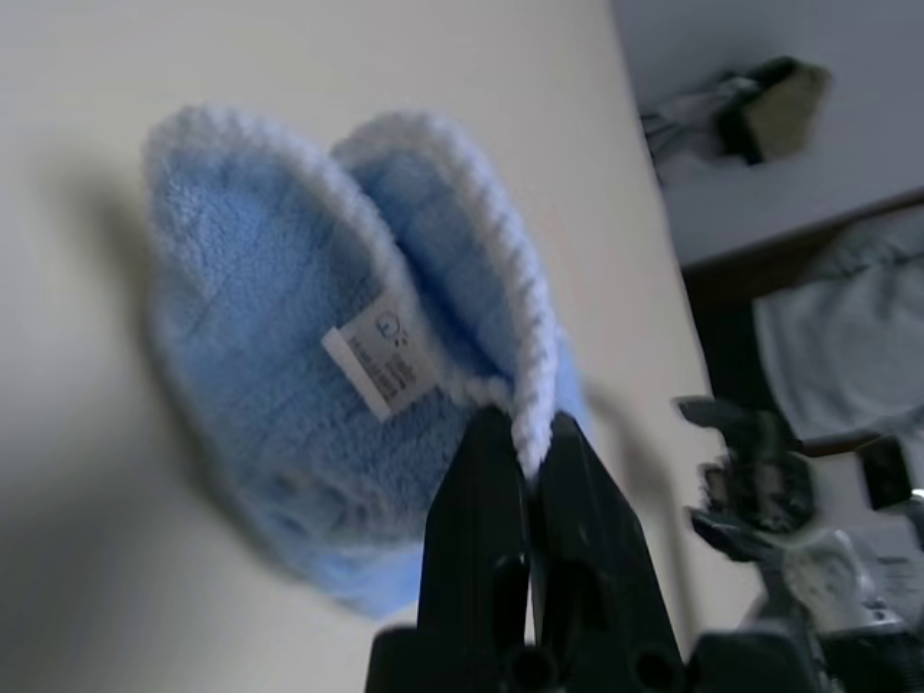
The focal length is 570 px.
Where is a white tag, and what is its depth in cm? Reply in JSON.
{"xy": [373, 347], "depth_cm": 12.8}
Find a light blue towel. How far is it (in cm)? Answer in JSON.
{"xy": [283, 237], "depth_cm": 12.8}
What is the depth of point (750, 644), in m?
0.061
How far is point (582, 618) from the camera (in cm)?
7.3
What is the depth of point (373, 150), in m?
0.123
